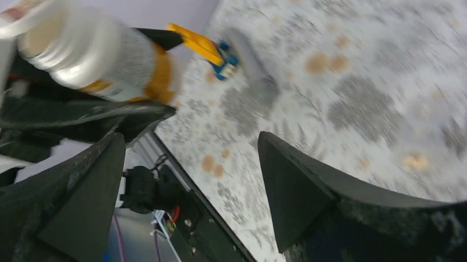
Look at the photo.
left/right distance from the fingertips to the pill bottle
left: 52 millimetres
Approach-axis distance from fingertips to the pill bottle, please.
43 millimetres
